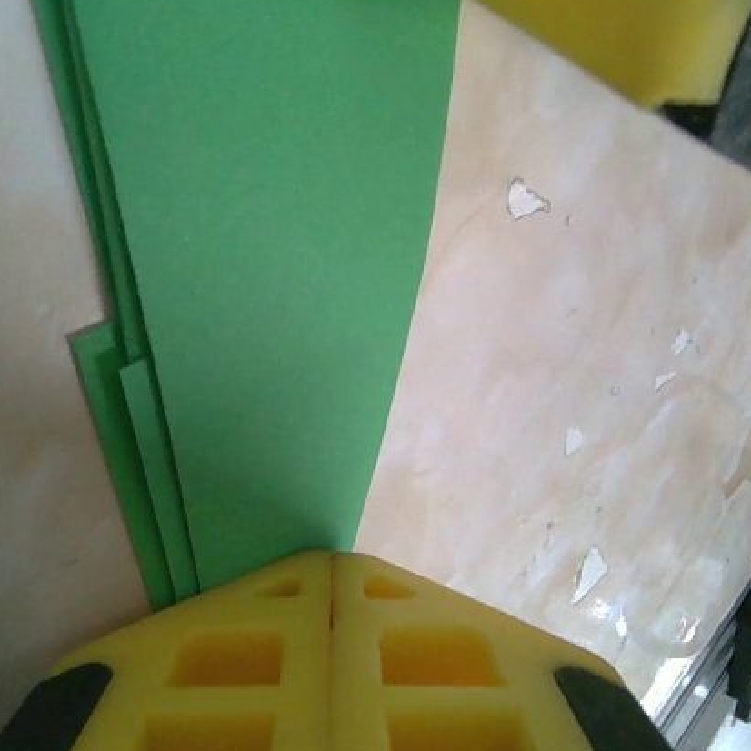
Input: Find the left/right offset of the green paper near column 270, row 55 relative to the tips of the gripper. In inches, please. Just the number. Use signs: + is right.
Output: -0.2
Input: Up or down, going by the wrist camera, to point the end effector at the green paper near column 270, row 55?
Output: up
